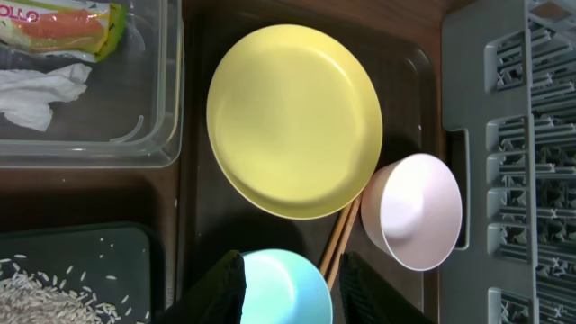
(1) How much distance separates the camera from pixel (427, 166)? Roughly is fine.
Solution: 0.31 m
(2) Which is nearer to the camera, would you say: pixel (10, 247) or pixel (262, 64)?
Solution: pixel (10, 247)
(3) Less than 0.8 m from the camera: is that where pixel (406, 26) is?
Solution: yes
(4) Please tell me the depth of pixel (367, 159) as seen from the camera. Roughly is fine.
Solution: 0.31 m
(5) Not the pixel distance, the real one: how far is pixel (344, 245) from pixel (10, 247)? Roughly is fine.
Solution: 0.27 m
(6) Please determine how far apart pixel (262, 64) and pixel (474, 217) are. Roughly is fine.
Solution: 0.30 m
